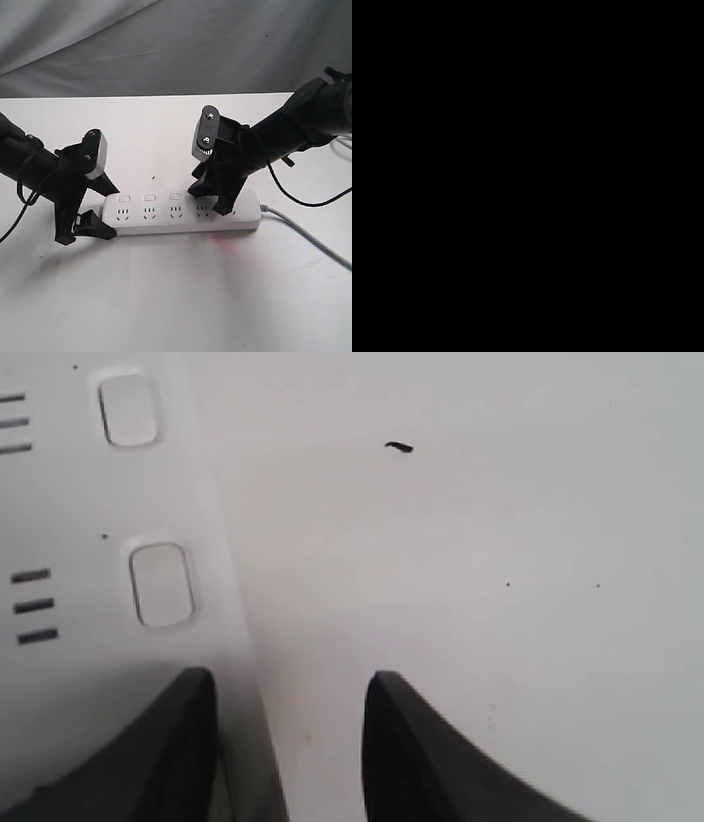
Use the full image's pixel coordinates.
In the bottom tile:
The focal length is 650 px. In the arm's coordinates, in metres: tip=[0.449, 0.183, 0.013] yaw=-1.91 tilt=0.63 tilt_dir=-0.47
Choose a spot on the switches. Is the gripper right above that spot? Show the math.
Switches: pixel (160, 585)
Spot straight below the gripper: (283, 752)
Gap right in the image ~ -0.027 m
Gap up in the image ~ 0.033 m
Image right, in the arm's axes = (cos(yaw), sin(yaw)) = (cos(-1.91), sin(-1.91)) = (-0.333, -0.943)
Image up, in the arm's axes = (-sin(yaw), cos(yaw)) = (0.943, -0.333)
Move = gap right * image right + gap up * image up = -0.027 * (-0.333, -0.943) + 0.033 * (0.943, -0.333) = (0.040, 0.014) m
New position = tip + move = (0.449, 0.183) + (0.040, 0.014) = (0.489, 0.197) m
Length of the move = sqrt(0.040**2 + 0.014**2) = 0.042 m
Lined up (within 0.02 m)? 0.042 >= 0.02, so no
